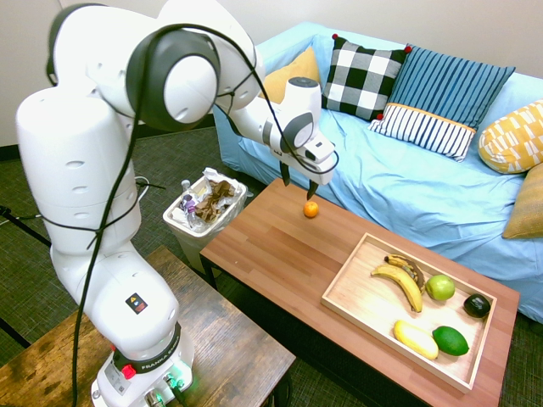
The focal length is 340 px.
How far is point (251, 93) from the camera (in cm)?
51.9
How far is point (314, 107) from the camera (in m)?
0.756
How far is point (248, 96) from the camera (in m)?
0.518
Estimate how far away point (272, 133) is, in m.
0.717
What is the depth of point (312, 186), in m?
0.923
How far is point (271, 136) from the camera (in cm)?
72.2
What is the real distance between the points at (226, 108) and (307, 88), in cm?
25.9
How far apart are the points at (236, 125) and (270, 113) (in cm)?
8.5
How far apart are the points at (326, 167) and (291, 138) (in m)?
0.163
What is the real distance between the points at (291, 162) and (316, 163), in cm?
10.5
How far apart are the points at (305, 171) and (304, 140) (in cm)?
15.6
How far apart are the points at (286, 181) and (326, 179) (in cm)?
17.3
